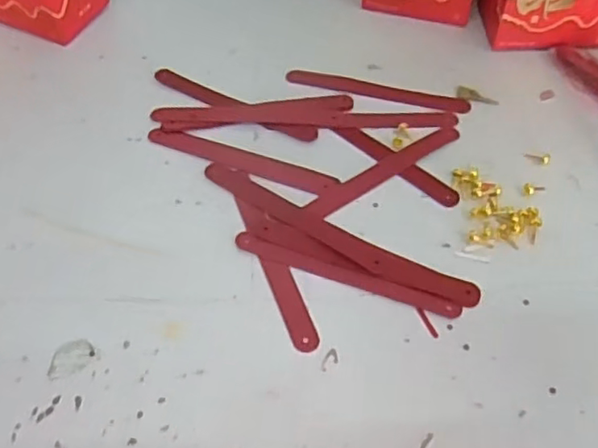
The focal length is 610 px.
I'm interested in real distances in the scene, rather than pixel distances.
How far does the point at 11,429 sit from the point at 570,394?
0.891 ft

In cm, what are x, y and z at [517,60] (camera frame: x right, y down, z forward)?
(16.1, -12.1, 44.9)

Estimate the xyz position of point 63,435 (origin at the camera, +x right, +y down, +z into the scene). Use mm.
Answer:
(-113, 101, 291)

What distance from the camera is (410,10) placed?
1.570ft

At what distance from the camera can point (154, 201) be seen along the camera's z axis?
1.236 feet

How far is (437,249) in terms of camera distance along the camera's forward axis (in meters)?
0.352

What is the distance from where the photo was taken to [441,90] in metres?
0.434

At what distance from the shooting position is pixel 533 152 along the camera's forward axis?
393 millimetres

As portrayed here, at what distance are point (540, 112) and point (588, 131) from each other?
34mm

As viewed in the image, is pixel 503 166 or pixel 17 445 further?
pixel 503 166

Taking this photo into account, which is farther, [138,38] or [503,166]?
[138,38]

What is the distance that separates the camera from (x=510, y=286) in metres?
0.337

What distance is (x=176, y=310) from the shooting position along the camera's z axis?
332 mm

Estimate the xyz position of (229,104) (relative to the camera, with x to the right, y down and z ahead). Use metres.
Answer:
(-0.049, -0.084, 0.426)

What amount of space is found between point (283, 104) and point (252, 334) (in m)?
0.178

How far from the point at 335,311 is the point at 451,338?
0.205 ft

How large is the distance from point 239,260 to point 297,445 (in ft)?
0.361

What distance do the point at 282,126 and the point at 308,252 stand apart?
106mm

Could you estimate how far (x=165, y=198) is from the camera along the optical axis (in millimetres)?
377

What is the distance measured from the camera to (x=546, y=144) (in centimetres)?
39.8

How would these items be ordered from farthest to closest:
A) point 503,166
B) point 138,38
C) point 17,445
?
point 138,38 → point 503,166 → point 17,445

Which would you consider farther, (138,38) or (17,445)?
(138,38)

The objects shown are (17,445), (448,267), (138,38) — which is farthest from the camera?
(138,38)
